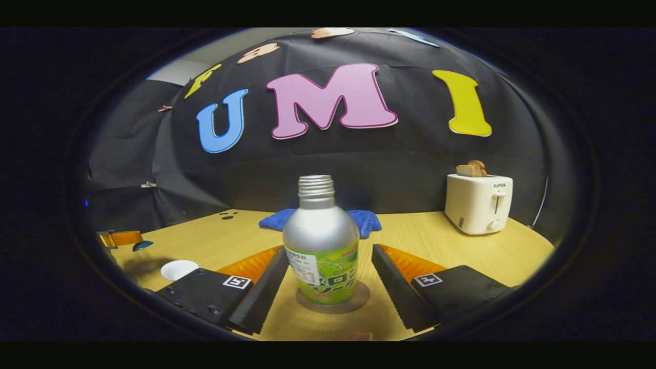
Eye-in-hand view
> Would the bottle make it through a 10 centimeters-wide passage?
yes
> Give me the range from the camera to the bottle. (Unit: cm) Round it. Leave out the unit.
12
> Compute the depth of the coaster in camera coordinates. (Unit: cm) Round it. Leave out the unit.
18
